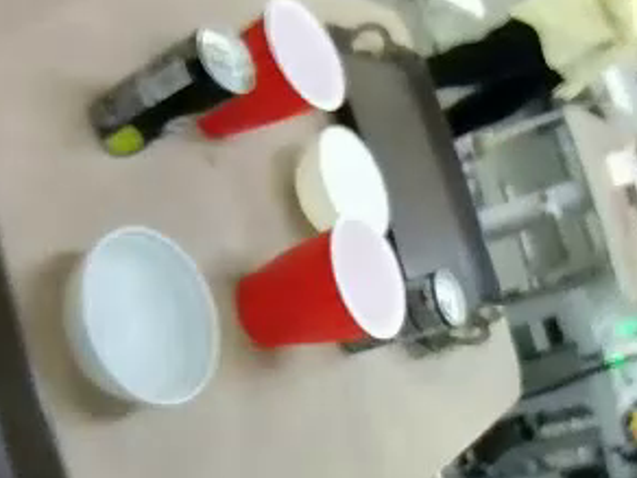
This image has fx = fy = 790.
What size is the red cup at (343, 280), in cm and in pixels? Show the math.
Real size ≈ 13.5 cm
Edge pixels: (239, 287), (400, 277)
Apparent size = √((400 − 239)² + (287 − 277)²) = 161 px
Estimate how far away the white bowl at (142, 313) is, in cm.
55.8
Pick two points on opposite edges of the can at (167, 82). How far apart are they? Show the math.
Real size ≈ 4.7 cm
Edge pixels: (154, 59), (186, 116)
Apparent size = √((186 − 154)² + (116 − 59)²) = 65 px
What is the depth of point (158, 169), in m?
0.631
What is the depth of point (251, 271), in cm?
69.1
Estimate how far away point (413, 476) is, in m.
0.828
